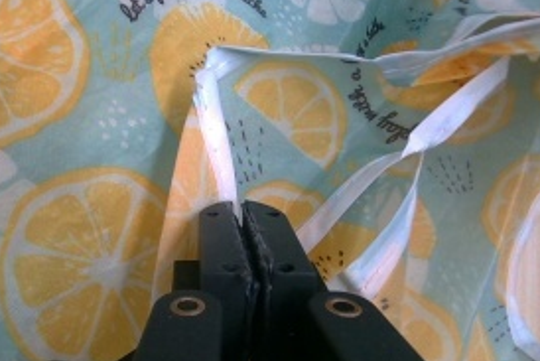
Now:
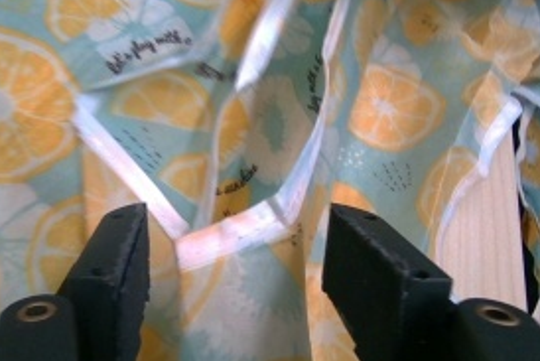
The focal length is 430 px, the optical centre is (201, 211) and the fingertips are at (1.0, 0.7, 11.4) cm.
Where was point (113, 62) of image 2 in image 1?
[128, 5]
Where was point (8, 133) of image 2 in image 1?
out of view
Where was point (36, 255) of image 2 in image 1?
[10, 254]
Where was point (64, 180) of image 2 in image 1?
[56, 150]
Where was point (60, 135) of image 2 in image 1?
[54, 92]
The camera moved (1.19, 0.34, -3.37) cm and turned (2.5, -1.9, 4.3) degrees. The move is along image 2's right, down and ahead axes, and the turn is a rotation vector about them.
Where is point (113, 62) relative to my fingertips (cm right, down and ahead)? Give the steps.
Same point in image 1: (128, 5)
Lens distortion: small
Without the rotation = (128, 5) rotated by (-2.5, 1.9, -4.3) degrees = (130, 34)
Shift in y = 34 - 62 = -28 px
Pixels from centre = 34 - 211 = -177 px
Depth = (focal length × move down - pixels from centre × move ahead) / shift = (430 × 0.34 - (-177) × (-3.37)) / (-28) = (146.2 - 596.49) / (-28) = -450.29 / (-28) = 16.1 cm
Right of the camera = (x - centre x) × depth / focal length = (113 - 201) × 16.1 / 430 = -3.3 cm
Down from the camera = (y - centre y) × depth / focal length = (62 - 211) × 16.1 / 430 = -5.6 cm
Offset = (right, down, depth) - fingertips = (-3.3, -5.6, 16.1) - (1.0, 0.7, 11.4) = (-4.3, -6.3, 4.7) cm
Is that point where the fingertips would close? no
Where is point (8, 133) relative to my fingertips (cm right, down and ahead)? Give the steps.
Same point in image 1: out of view, so can't triangulate
Depth by eye ≈ 13.6 cm
Right of the camera = (x - centre x) × depth / focal length = (8 - 201) × 13.6 / 430 = -6.1 cm
Down from the camera = (y - centre y) × depth / focal length = (133 - 211) × 13.6 / 430 = -2.5 cm
Offset = (right, down, depth) - fingertips = (-6.1, -2.5, 13.6) - (1.0, 0.7, 11.4) = (-7.1, -3.2, 2.2) cm
Is that point where the fingertips would close? no
